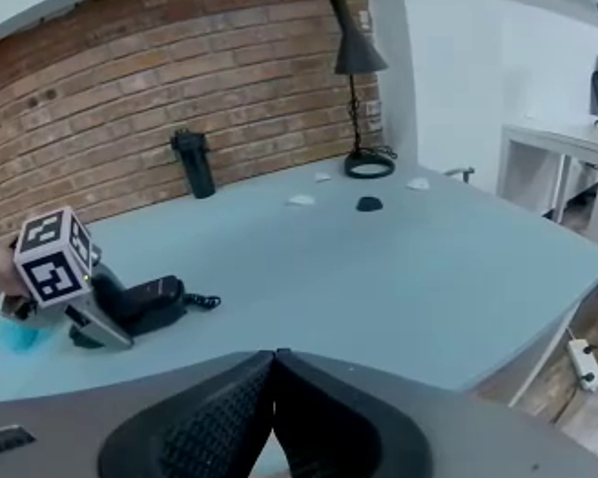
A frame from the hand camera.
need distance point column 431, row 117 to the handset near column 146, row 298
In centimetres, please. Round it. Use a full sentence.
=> As the crow flies, point column 431, row 117 to the handset near column 146, row 298 is 86 centimetres.
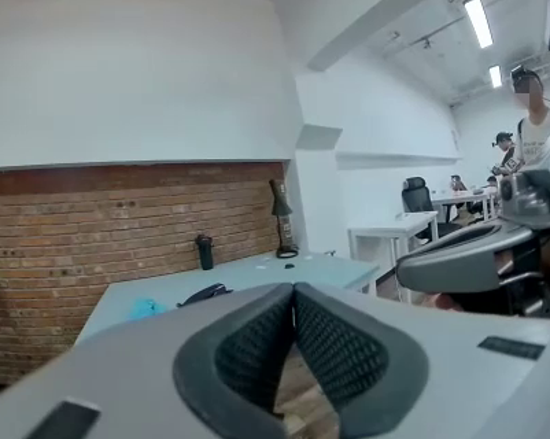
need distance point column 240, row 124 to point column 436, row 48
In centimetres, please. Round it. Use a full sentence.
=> As the crow flies, point column 240, row 124 to point column 436, row 48 is 342 centimetres.
